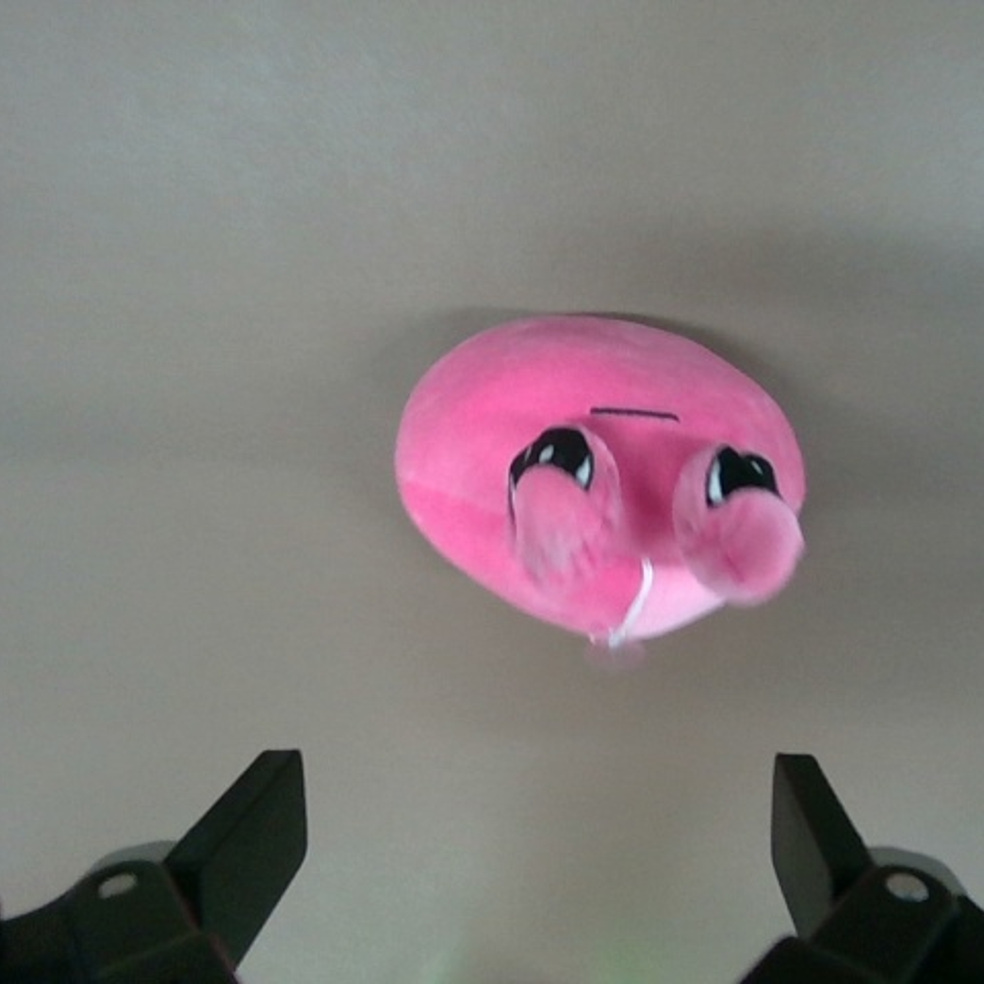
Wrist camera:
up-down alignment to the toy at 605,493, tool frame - 5.5 centimetres up
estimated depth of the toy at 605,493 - 27.5 centimetres
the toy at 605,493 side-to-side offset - 1.6 centimetres to the right
